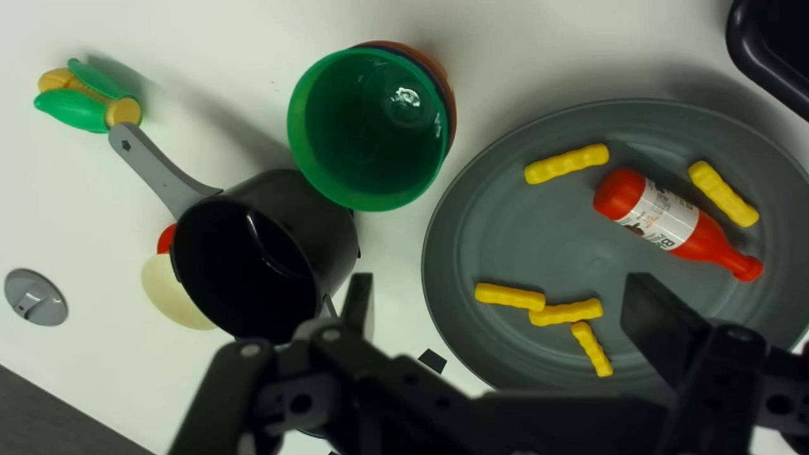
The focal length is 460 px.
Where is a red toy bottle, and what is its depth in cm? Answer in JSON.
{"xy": [664, 217], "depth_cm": 28.0}
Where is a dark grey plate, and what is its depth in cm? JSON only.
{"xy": [468, 183], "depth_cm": 31.1}
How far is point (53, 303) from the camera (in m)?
0.500
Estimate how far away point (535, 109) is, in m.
0.306
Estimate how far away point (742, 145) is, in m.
0.258
